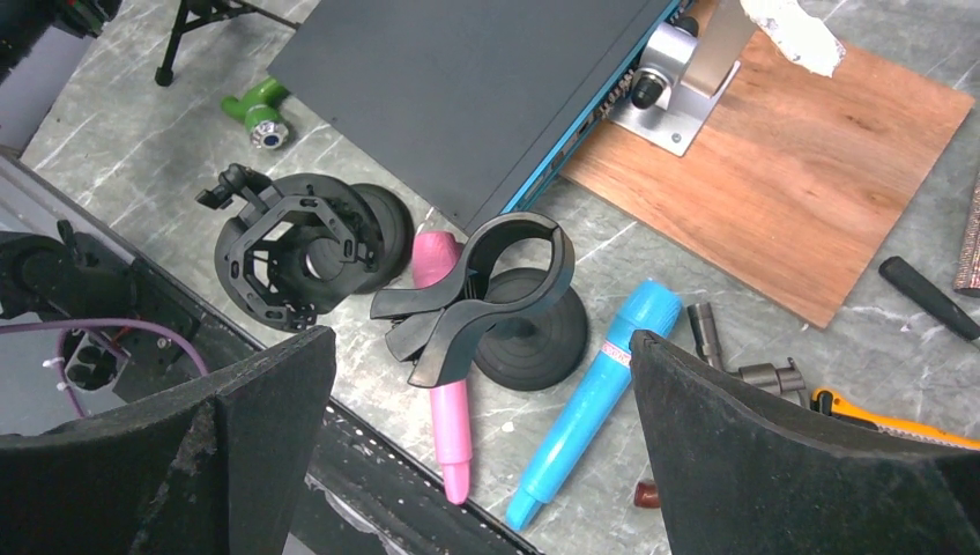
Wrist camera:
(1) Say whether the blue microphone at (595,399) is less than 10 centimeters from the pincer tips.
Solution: Nope
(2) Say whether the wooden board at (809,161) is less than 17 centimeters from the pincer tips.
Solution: Nope
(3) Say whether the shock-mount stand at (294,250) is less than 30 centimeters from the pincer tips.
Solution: Yep
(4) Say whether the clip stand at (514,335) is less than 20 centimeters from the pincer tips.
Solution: Nope
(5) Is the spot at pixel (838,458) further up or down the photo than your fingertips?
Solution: Down
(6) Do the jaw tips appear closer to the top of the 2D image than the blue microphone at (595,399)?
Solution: Yep
